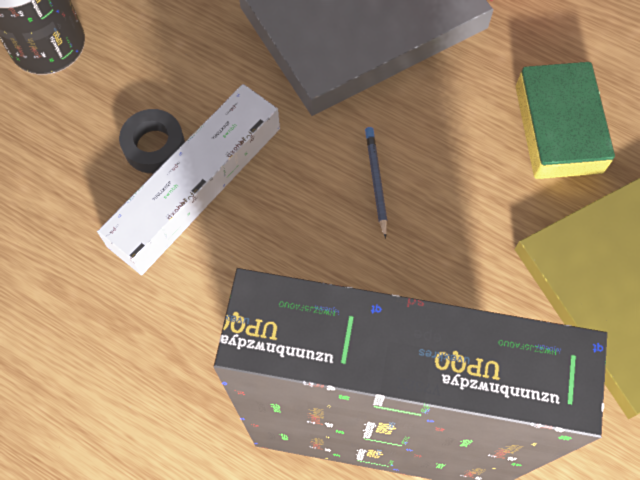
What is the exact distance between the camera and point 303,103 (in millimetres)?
784

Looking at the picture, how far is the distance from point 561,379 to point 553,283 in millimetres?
302

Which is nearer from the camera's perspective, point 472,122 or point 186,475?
point 186,475

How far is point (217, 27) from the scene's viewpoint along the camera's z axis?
2.684 ft

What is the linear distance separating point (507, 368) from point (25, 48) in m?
0.552

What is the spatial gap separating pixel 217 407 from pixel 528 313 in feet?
0.897

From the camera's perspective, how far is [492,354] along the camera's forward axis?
410mm

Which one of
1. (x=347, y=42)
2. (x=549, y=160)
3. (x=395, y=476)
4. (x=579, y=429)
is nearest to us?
(x=579, y=429)

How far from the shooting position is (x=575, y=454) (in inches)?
26.19

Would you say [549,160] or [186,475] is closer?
[186,475]

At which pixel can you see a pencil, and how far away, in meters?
[376, 179], 0.748 meters

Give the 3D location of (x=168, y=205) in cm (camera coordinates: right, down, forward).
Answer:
(-12.9, -2.9, 70.6)

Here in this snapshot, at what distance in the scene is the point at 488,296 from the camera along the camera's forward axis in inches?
28.13

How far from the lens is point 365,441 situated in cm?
53.9

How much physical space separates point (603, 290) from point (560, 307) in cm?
3.8

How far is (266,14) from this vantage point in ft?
2.581

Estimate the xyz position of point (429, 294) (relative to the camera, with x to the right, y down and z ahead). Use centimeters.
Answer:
(9.4, 4.7, 71.5)

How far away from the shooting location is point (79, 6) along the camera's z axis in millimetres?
828
